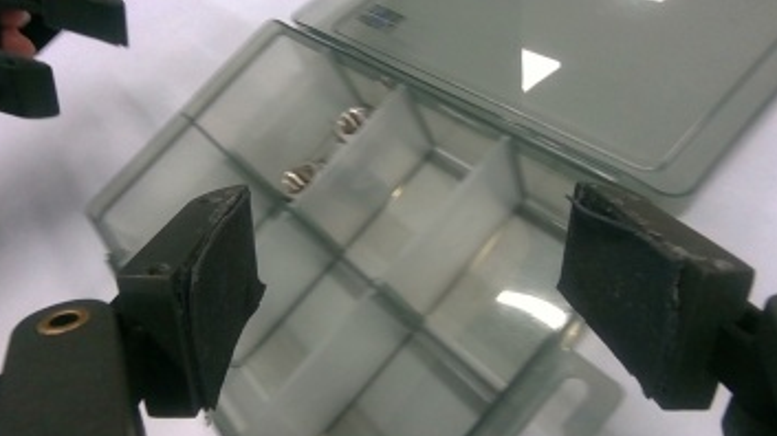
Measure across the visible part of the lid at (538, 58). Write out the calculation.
True span ≈ 23.5 cm
Opposite edges: (305, 25), (774, 92)
Span in the image = √((774 − 305)² + (92 − 25)²) = 474 px
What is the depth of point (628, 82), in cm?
19.0
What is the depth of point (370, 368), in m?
0.17
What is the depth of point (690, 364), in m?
0.07
